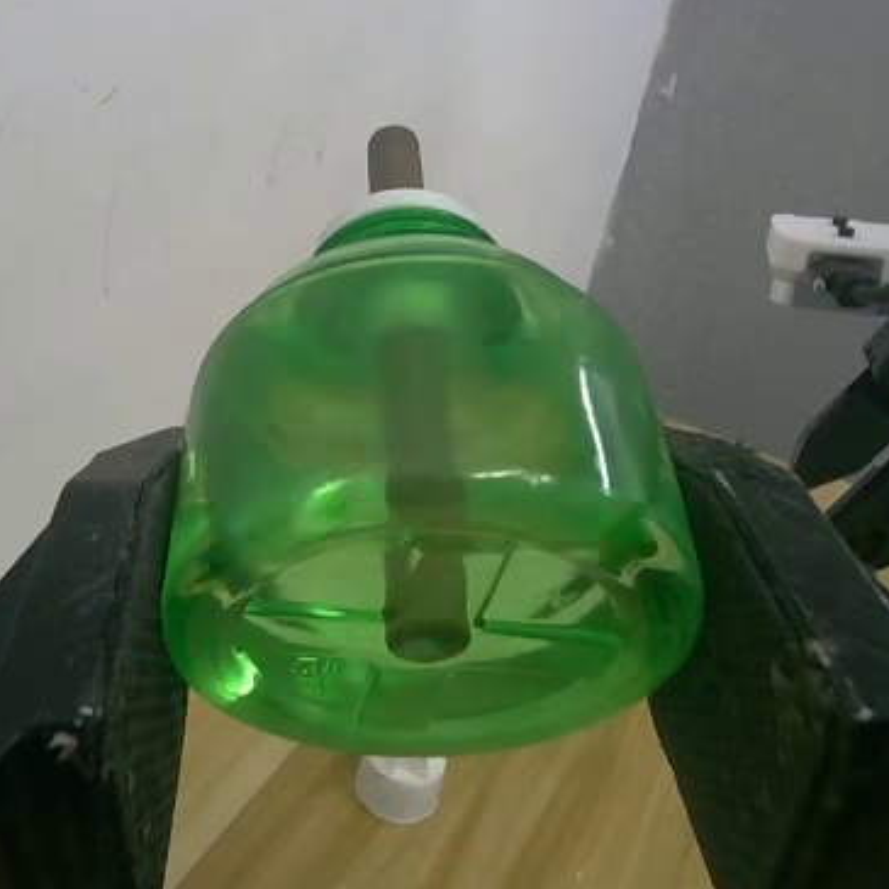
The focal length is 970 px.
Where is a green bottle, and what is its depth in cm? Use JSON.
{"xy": [432, 556], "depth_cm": 7.2}
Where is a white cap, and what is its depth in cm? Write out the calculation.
Pixel: (400, 787)
Edge pixels: (356, 790), (439, 790)
Apparent size = 439 - 356 = 83 px
Actual size ≈ 2.6 cm
Distance from the camera = focal length * actual size / apparent size = 970 * 2.6 / 83 = 30.4 cm
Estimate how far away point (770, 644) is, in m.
0.066
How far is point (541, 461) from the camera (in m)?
0.071
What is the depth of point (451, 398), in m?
0.074
